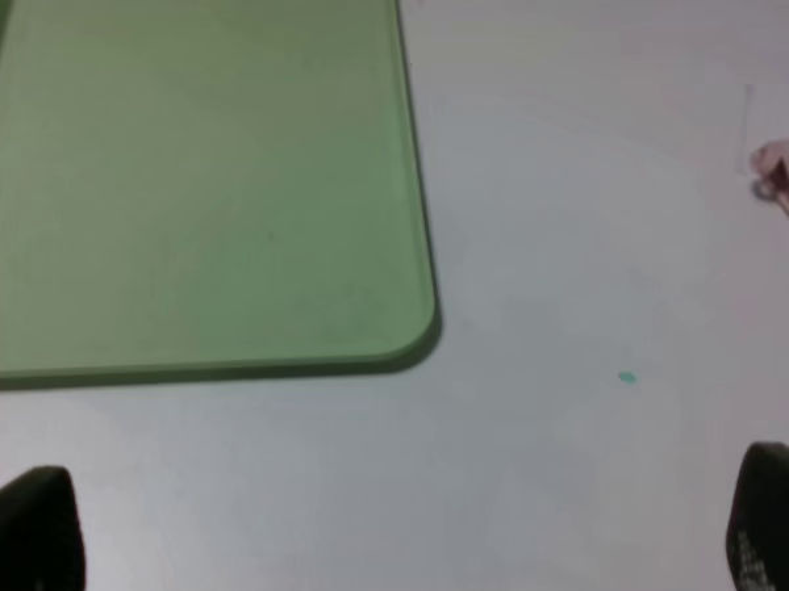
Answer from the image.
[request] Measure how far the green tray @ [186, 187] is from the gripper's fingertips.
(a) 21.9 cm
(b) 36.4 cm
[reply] b
